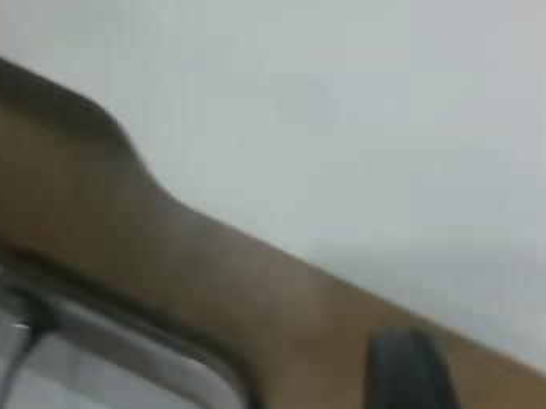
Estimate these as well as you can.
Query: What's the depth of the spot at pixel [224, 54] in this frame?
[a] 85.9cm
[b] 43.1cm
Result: [b]
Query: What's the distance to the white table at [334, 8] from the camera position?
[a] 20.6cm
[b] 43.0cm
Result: [b]
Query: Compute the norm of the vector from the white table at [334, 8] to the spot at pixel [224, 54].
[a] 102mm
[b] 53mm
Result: [b]
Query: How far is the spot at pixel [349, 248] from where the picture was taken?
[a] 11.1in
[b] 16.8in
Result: [b]
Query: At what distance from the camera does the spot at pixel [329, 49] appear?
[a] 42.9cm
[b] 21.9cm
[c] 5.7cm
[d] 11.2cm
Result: [a]
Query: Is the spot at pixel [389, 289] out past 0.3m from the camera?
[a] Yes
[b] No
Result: [a]
